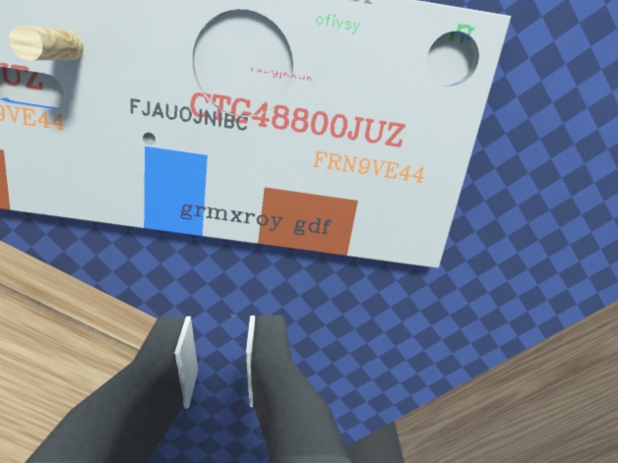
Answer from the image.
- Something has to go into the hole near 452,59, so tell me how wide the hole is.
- About 0.02 m.
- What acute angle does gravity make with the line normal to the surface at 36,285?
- About 90°.
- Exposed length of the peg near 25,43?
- About 0.03 m.
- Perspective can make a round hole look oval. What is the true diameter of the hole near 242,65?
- About 0.04 m.
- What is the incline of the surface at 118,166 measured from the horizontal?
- About 0°.
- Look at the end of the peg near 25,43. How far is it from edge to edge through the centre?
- About 0.01 m.
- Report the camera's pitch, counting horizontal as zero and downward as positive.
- About 68°.
